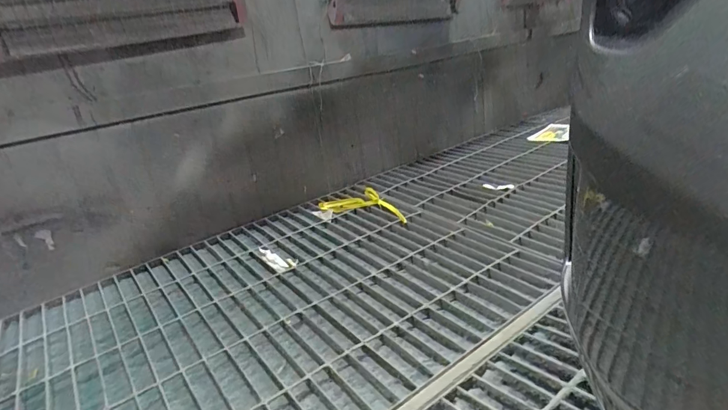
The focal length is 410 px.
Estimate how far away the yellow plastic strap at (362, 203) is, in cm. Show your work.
Opposite edges: (317, 205), (405, 217)
True size ≈ 30.5 cm
Size in pixels = √((405 − 317)² + (217 − 205)²) = 89 px
Distance = focal length × true size / size in pixels = 410 × 30.5 / 89 = 140.5 cm
